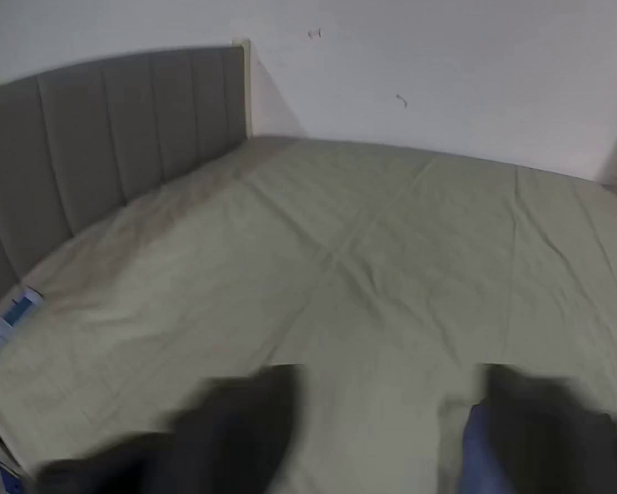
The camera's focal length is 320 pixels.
The z-distance from the camera to the spot at (565, 83) is 718mm.
The distance between the camera and the spot at (253, 34) comes out to 1025mm.
The spot at (232, 148) is at a depth of 1060mm.
